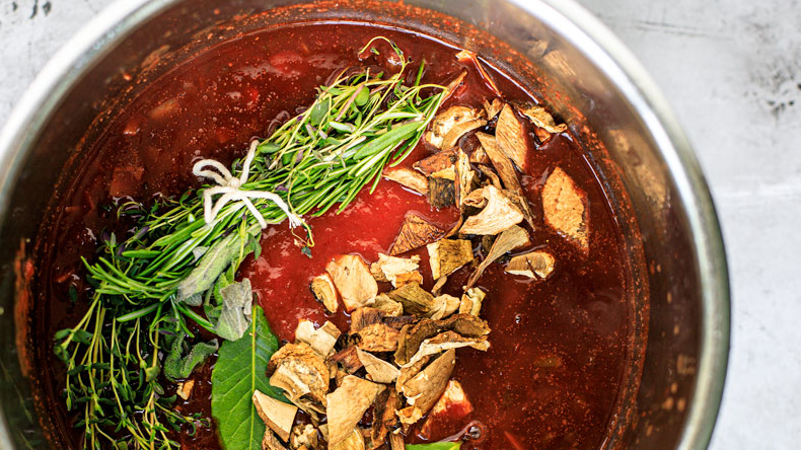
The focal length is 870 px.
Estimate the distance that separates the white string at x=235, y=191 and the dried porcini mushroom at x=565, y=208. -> 123 mm.
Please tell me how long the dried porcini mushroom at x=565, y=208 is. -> 33 mm.
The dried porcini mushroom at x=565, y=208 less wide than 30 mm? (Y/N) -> Y.
